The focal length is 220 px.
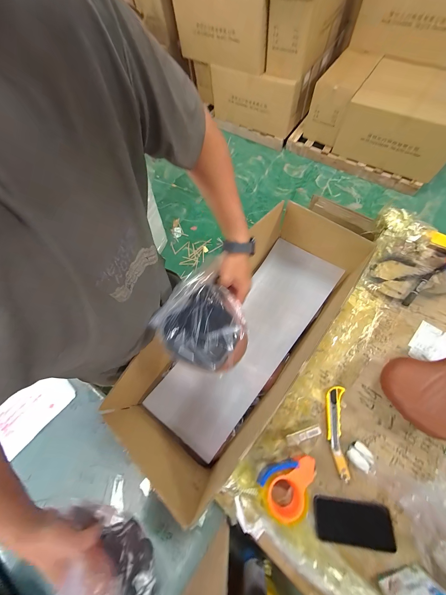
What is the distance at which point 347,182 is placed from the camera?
1.854 meters

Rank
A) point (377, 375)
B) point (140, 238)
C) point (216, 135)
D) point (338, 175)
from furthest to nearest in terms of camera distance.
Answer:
point (338, 175)
point (377, 375)
point (216, 135)
point (140, 238)

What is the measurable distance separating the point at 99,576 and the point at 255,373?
527 mm

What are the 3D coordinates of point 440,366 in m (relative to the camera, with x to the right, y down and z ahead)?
(0.516, 0.162, 0.515)

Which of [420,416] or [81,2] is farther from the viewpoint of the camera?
[420,416]

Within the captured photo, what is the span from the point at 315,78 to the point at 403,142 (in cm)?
87.3

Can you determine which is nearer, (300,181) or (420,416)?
(420,416)

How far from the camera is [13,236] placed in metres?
0.162

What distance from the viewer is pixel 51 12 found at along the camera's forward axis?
0.132 metres

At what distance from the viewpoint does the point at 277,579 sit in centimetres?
56.0

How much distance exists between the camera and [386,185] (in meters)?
1.835

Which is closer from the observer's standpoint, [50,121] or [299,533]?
[50,121]

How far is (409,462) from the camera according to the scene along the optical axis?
534mm

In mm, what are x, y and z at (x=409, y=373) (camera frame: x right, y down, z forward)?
(464, 190, 541)

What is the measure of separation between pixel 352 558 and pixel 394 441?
269 mm

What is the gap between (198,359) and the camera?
42.3cm

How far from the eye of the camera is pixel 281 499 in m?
0.512

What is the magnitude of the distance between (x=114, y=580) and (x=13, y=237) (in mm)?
585

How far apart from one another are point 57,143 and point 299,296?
2.490ft

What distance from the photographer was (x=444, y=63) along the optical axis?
61.83 inches

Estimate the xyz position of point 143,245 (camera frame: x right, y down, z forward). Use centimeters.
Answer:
(-11.3, -7.5, 31.1)

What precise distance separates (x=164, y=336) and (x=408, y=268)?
2.653 feet

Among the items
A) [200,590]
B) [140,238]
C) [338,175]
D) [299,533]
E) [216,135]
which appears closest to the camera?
[140,238]
